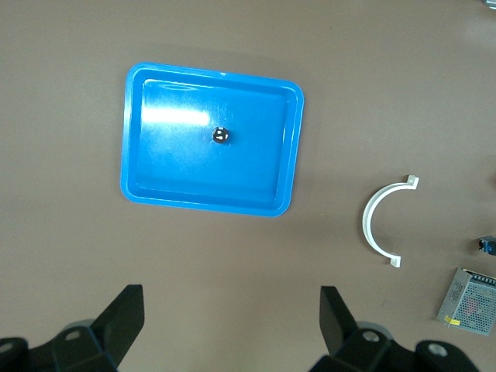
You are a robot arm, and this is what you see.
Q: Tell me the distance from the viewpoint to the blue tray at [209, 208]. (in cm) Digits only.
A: 59.7
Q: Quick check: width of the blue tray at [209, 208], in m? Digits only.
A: 0.335
